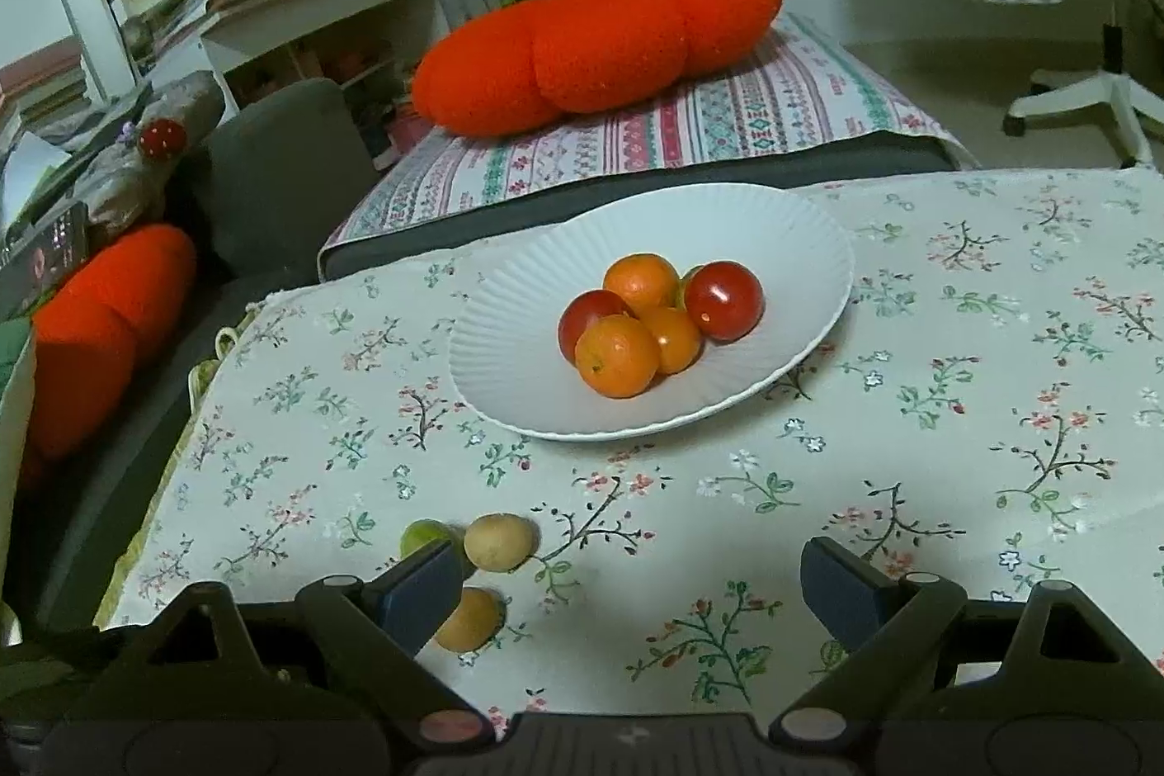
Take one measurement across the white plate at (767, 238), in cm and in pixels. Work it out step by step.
Actual size ≈ 20.4 cm
Opposite edges: (449, 373), (854, 253)
Apparent size = √((854 − 449)² + (373 − 253)²) = 422 px
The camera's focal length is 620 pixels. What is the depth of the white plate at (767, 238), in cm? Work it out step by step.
Depth = focal length × actual size / apparent size = 620 × 20.4 / 422 = 30.0 cm
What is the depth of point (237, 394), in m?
0.403
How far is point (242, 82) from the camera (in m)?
1.126
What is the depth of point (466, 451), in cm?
30.8
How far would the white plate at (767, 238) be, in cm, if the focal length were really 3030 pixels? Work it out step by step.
Depth = focal length × actual size / apparent size = 3030 × 20.4 / 422 = 146.5 cm
